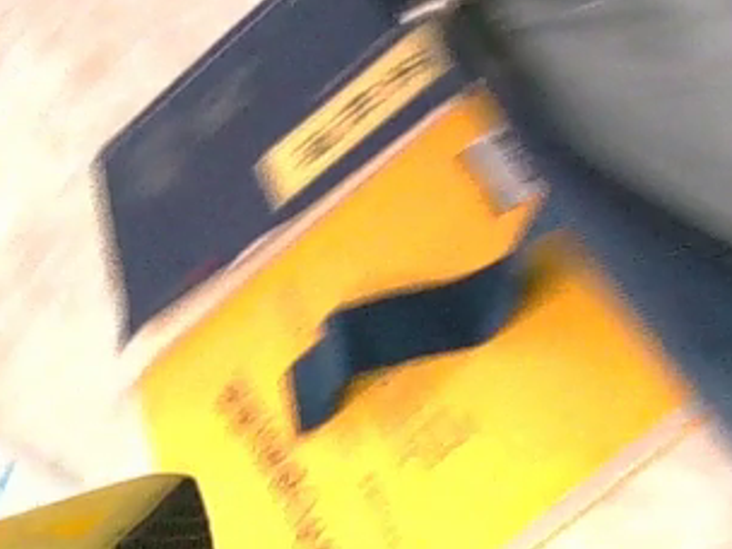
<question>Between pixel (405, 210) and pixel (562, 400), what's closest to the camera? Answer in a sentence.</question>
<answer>Checking pixel (405, 210) against pixel (562, 400), the one with less depth is pixel (562, 400).</answer>
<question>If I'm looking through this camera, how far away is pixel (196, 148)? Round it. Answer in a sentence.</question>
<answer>The distance between the camera and pixel (196, 148) comes out to 0.42 m.</answer>
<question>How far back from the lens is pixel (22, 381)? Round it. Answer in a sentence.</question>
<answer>Looking through the camera, pixel (22, 381) is about 0.45 m away.</answer>
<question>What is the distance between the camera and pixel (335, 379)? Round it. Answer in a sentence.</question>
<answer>The camera sees pixel (335, 379) at a depth of 0.33 m.</answer>
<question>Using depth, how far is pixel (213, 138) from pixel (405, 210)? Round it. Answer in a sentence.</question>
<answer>The estimated distance from pixel (405, 210) to pixel (213, 138) is 0.12 m.</answer>
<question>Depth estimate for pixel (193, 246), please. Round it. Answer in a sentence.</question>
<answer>From where the picture was taken, pixel (193, 246) is about 0.39 m away.</answer>
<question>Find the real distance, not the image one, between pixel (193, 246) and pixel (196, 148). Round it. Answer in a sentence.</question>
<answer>The estimated distance from pixel (196, 148) to pixel (193, 246) is 0.05 m.</answer>
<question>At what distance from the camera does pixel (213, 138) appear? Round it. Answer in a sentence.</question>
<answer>Pixel (213, 138) lies at roughly 0.42 m from the camera.</answer>
